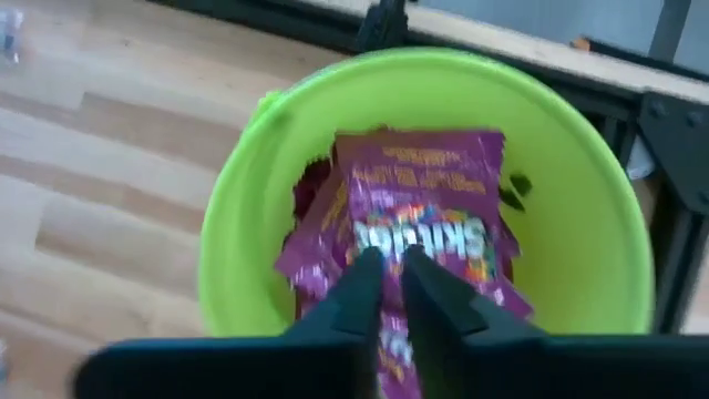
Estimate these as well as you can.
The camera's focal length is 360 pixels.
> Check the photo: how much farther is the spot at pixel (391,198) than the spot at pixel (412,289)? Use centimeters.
I'd say 6.2 centimeters.
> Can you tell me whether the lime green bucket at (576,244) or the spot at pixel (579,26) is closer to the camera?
The lime green bucket at (576,244), by the look of it.
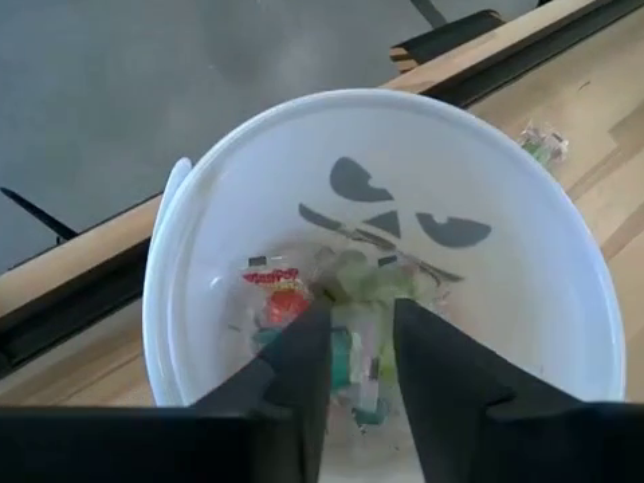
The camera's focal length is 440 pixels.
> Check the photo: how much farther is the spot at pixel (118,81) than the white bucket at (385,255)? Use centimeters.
I'd say 100.1 centimeters.
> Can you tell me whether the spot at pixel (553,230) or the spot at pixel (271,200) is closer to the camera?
The spot at pixel (553,230), by the look of it.
